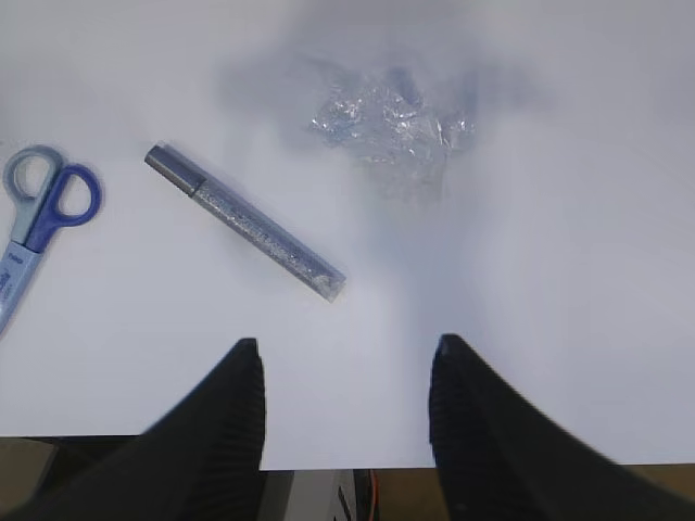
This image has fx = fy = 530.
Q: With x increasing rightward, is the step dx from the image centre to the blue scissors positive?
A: No
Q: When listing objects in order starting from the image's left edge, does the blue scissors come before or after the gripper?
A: Before
